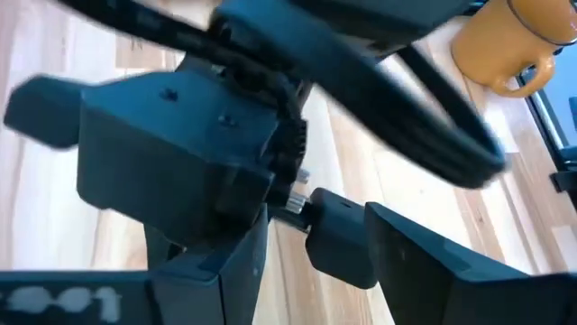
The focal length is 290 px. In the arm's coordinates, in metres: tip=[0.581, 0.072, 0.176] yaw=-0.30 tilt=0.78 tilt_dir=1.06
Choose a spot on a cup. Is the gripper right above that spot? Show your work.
Cup: at (509, 39)
Where the gripper would land: (265, 261)
Gap right in the image ≈ 0.285 m
Gap up in the image ≈ 0.259 m
Image right, in the arm's axes = (cos(yaw), sin(yaw)) = (cos(-0.30), sin(-0.30)) = (0.955, -0.296)
Image up, in the arm's axes = (-sin(yaw), cos(yaw)) = (0.296, 0.955)
Move = gap right × image right + gap up × image up = 0.285 × (0.955, -0.296) + 0.259 × (0.296, 0.955) = (0.349, 0.163) m
Goal = tip + move = (0.581, 0.072) + (0.349, 0.163) = (0.930, 0.235) m
Distance to move = √(0.349² + 0.163²) = 0.385 m
Lined up (within 0.02 m)? 0.385 ≥ 0.02, so no
